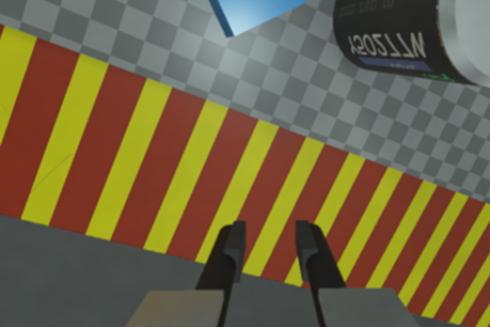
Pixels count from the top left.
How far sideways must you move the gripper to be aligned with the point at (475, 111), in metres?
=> Right: 0.176 metres.
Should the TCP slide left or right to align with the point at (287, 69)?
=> Right.
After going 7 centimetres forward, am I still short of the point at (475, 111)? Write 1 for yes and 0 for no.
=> 1
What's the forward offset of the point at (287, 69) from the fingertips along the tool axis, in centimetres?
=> 8.0 centimetres.
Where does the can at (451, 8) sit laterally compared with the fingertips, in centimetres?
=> Right: 7.0 centimetres.
